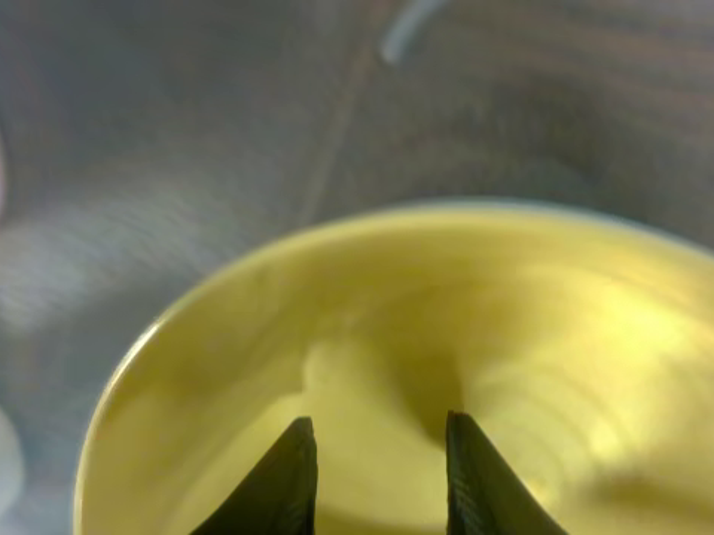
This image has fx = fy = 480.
Q: Along the viewing direction, how far away is the spot at pixel [543, 391]? Use cm. A rough figure will do. Just the number.
A: 10
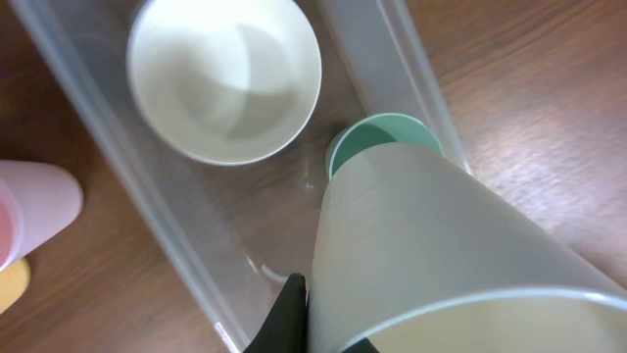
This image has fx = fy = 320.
Q: Along the viewing direction, how far away is the spot at pixel [66, 102]? Use cm. A rough figure will do. Just the number.
A: 26
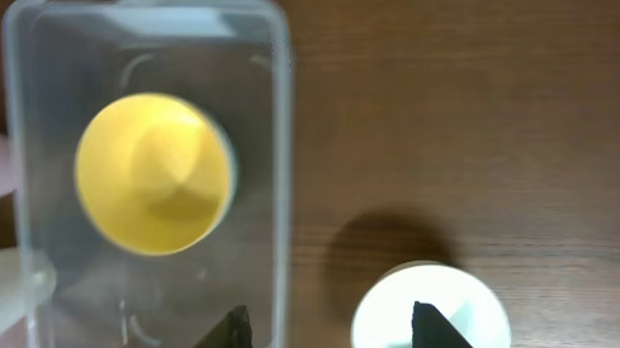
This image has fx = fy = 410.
Q: Along the viewing direction, how far away is the spot at pixel [254, 82]? Use cm. A rough figure will do. Just the number.
A: 36
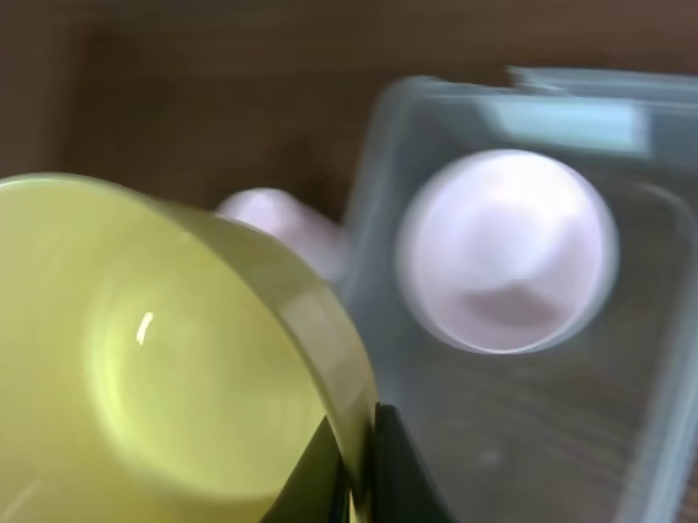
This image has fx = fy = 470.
Q: Along the viewing direction, how far away is the spot at pixel [55, 355]? Use cm. A rough figure will do. Just the number.
A: 14
